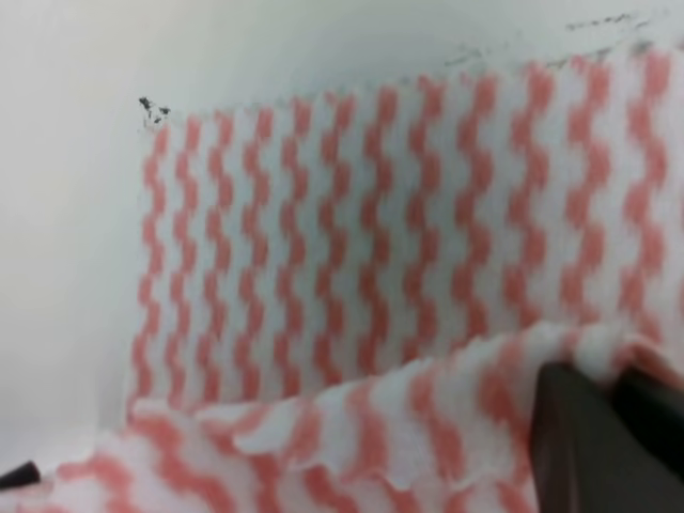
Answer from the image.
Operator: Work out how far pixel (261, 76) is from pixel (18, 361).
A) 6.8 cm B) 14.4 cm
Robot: B)
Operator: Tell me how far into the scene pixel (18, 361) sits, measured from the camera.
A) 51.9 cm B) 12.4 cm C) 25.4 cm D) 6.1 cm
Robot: C)
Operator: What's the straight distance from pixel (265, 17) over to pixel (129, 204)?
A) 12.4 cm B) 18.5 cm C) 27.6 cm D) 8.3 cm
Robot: D)
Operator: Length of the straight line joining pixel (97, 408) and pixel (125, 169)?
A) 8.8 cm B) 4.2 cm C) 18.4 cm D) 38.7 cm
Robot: A)
